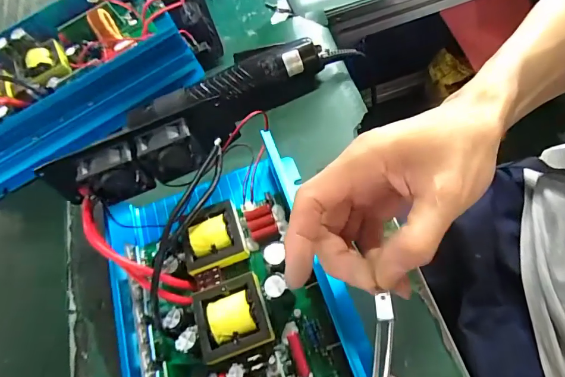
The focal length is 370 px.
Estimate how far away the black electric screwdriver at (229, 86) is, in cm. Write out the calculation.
Edge pixels: (152, 101), (362, 55)
True span parallel to the image plane ≈ 21.3 cm
Span in pixels = sqrt((362 - 152)^2 + (101 - 55)^2) = 215 px
Distance from the camera = focal length * true span / span in pixels = 370 * 21.3 / 215 = 36.7 cm
